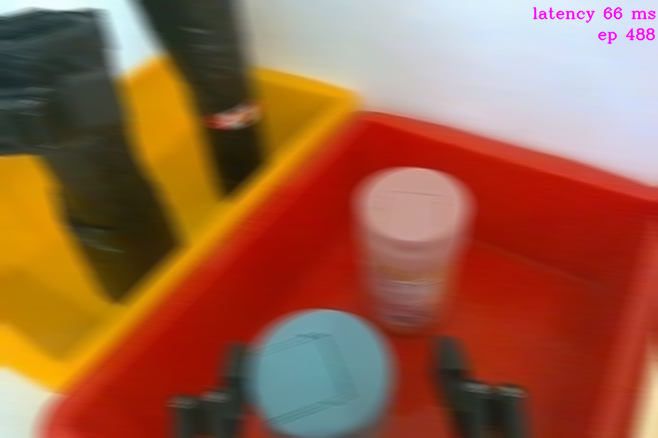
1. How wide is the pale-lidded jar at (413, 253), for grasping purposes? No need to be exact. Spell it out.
two inches
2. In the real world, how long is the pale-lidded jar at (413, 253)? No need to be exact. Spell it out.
three inches
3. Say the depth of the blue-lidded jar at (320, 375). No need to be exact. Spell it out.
six inches
